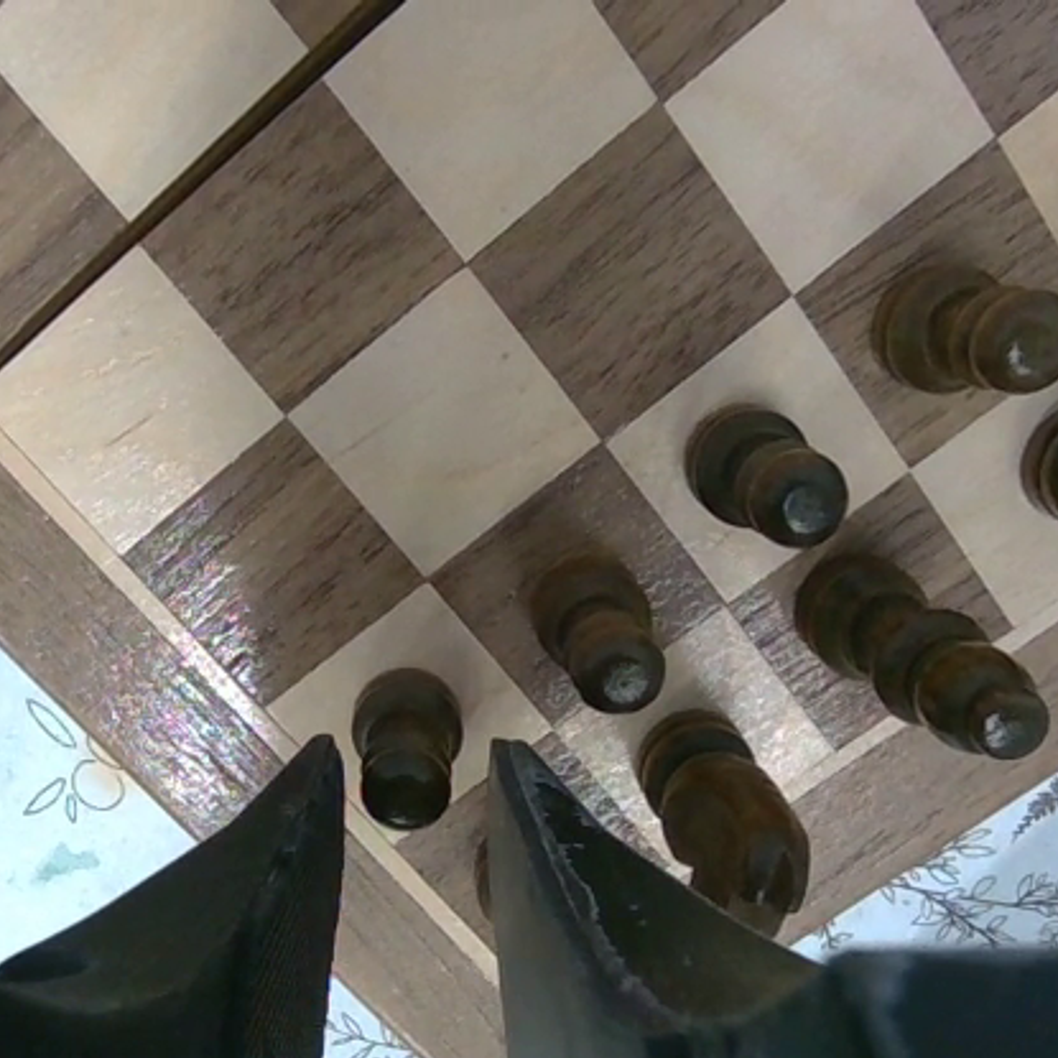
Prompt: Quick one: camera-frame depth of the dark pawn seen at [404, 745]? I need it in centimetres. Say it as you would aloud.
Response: fifteen centimetres

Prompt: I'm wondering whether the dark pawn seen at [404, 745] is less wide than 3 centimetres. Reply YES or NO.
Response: YES

